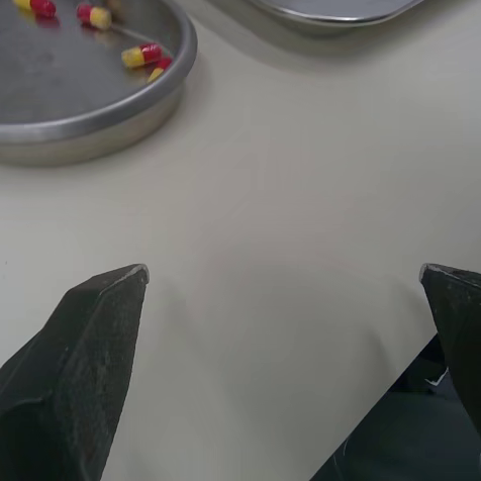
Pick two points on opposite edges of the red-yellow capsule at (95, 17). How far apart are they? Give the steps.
Real size ≈ 1.8 cm
Edges: (77, 11), (111, 22)
Apparent size = √((111 − 77)² + (22 − 11)²) = 36 px
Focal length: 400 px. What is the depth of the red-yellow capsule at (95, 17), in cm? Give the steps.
Distance = focal length × real size / apparent size = 400 × 1.8 / 36 = 20.0 cm
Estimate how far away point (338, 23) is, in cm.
17.3
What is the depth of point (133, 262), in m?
0.132
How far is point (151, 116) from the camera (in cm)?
15.3
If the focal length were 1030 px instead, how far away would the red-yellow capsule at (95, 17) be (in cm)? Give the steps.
Distance = focal length × real size / apparent size = 1030 × 1.8 / 36 = 51.5 cm
